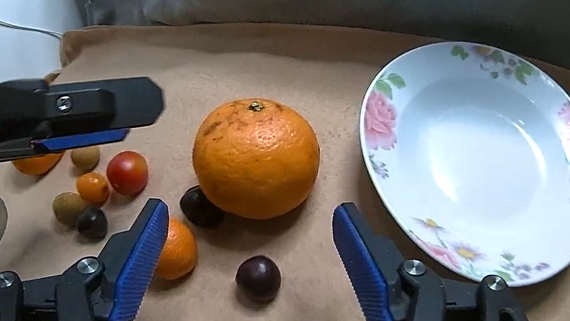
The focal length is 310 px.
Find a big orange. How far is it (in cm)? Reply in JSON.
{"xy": [256, 157], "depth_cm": 14.3}
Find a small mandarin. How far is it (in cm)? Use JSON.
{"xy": [176, 249], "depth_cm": 14.9}
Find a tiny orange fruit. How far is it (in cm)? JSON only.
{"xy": [93, 187], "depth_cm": 20.9}
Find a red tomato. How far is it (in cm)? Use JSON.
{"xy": [127, 172], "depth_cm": 20.2}
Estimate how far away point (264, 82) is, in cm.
25.4
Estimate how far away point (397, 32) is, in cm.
22.6
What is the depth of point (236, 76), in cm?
26.8
